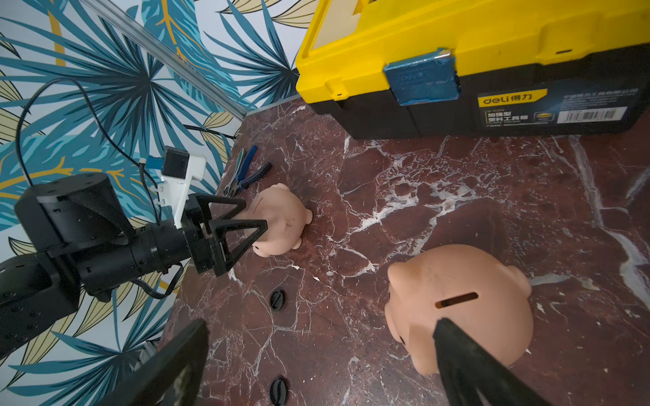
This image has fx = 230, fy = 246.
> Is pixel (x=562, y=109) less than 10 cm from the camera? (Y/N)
N
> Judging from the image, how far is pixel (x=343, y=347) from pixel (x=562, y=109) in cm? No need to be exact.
36 cm
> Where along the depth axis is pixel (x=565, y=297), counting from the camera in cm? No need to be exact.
22 cm
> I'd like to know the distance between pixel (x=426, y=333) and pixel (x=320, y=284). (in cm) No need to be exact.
22 cm
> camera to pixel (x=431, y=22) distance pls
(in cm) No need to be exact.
19 cm
